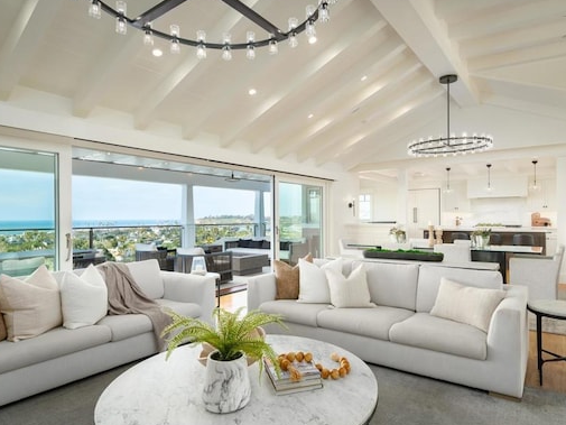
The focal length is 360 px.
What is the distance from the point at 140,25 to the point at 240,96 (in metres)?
2.68

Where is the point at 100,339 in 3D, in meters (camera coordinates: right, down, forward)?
(-1.45, 1.02, 2.98)

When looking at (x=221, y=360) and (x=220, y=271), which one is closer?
(x=221, y=360)

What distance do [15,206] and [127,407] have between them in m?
3.11

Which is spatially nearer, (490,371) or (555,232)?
(490,371)

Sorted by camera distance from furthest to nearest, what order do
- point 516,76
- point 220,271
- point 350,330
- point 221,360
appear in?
1. point 220,271
2. point 516,76
3. point 350,330
4. point 221,360

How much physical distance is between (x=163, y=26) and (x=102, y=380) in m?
3.14

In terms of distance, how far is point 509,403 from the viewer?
2.34 meters

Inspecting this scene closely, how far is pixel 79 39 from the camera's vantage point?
342 centimetres

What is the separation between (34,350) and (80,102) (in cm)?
251

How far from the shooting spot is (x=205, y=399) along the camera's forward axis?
166cm

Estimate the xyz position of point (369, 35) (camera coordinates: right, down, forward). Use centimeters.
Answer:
(99, -202, 412)

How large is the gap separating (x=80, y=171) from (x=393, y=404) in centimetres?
729

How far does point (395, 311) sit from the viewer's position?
3238 mm

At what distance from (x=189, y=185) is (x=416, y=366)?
8.11 metres

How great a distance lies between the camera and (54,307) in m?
2.99

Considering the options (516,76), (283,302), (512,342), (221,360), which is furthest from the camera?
(516,76)

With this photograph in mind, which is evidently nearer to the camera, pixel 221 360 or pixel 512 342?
pixel 221 360

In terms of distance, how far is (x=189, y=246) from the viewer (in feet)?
31.4

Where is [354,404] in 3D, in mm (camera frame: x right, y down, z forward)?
(347, 920, 1690)

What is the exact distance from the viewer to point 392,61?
5.29 metres

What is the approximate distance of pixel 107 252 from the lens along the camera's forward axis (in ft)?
24.2

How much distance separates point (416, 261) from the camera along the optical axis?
380 centimetres
